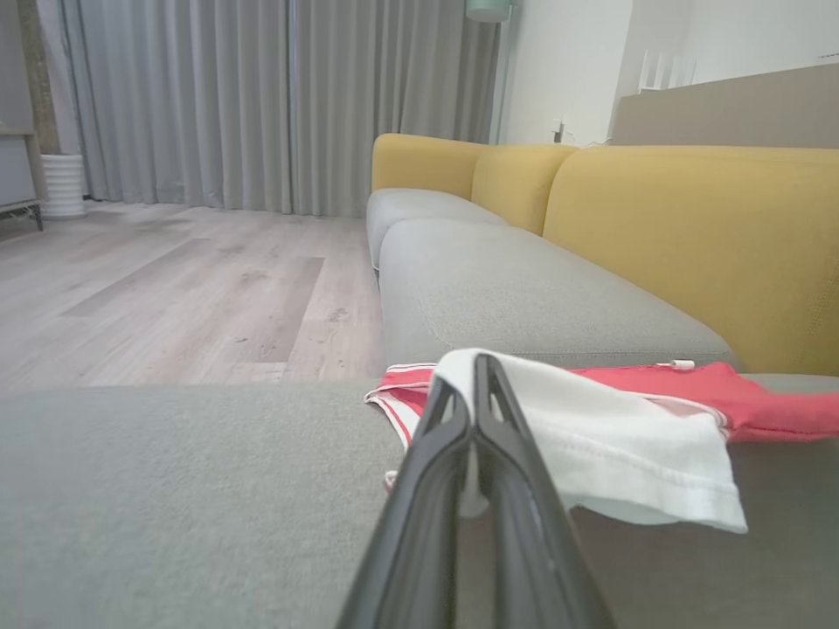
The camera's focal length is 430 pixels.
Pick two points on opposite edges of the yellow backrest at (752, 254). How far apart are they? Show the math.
Actual size: about 41.4 cm
Edge pixels: (742, 362), (764, 147)
Size in pixels = sqrt((764 - 742)^2 + (362 - 147)^2) = 216 px
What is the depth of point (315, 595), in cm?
19.9
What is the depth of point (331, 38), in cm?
298.0
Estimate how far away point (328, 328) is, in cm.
139.4
